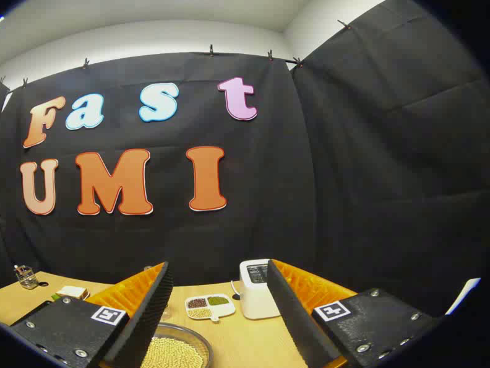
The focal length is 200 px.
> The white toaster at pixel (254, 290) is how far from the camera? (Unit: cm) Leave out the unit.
43.5
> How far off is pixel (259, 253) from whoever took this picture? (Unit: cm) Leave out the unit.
87.3
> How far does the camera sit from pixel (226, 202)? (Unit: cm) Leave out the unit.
84.5
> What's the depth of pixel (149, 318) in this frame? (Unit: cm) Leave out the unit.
7.8
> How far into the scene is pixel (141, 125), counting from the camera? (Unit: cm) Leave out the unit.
73.3
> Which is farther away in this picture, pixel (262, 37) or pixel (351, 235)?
pixel (262, 37)
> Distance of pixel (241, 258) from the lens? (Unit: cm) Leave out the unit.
85.2
